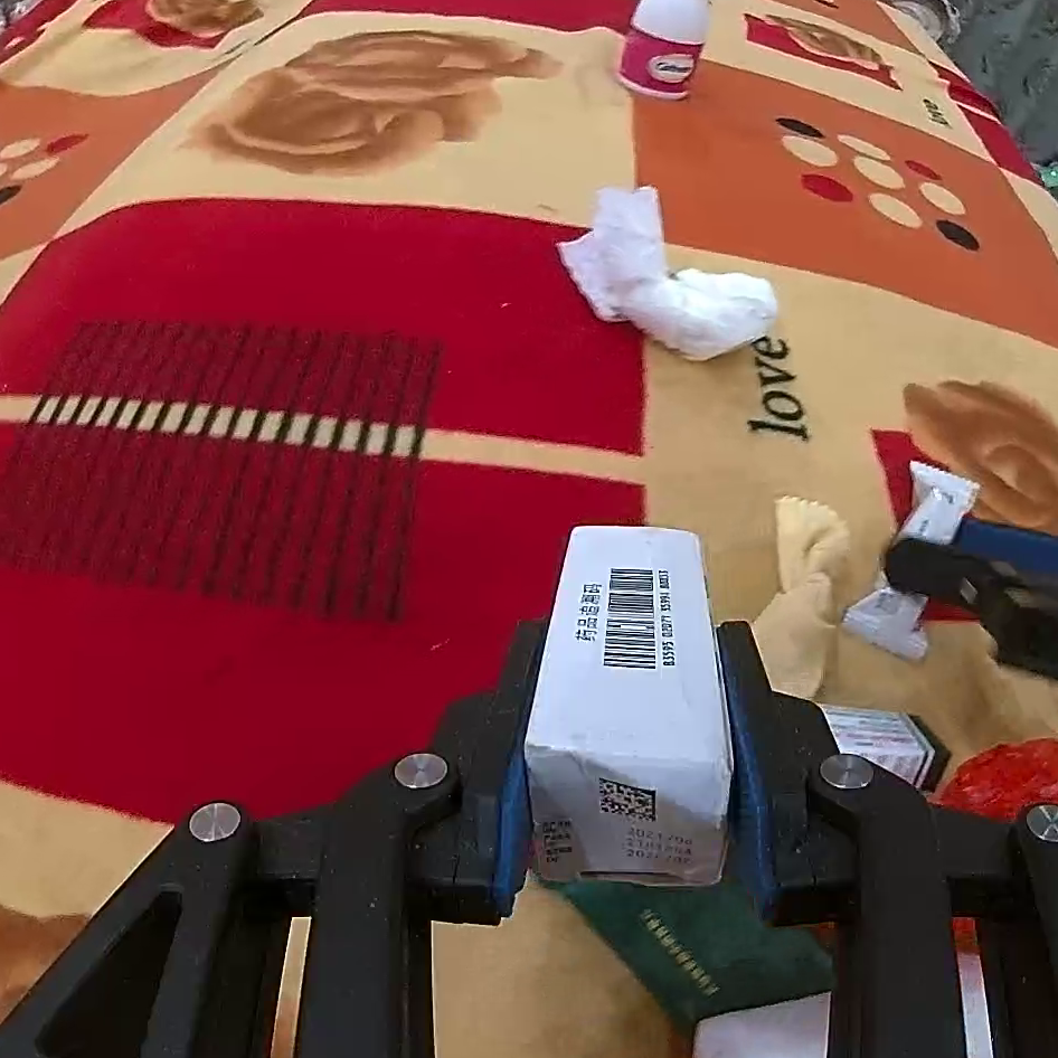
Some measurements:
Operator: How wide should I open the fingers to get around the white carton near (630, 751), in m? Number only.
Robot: 0.027
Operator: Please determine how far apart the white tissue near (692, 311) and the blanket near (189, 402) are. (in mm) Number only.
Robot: 189
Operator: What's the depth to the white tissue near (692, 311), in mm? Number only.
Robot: 256
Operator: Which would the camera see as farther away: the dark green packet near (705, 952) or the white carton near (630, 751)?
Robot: dark green packet
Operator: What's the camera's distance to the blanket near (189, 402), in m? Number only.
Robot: 0.205
